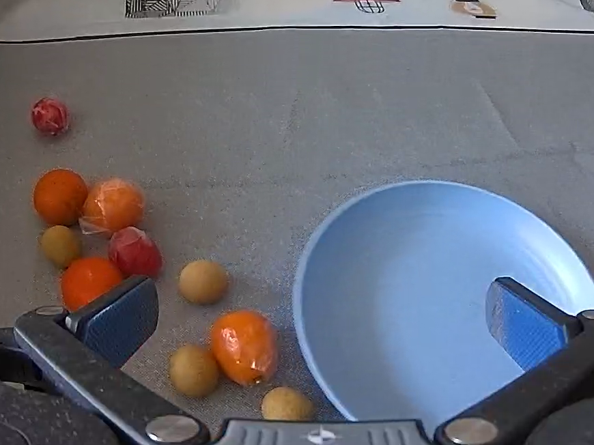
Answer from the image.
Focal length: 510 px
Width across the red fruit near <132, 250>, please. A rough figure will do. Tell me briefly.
A grasp on the red fruit near <132, 250> requires a jaw opening of about 0.04 metres.
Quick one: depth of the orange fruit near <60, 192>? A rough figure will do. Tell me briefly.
The orange fruit near <60, 192> is at a depth of 0.30 metres.
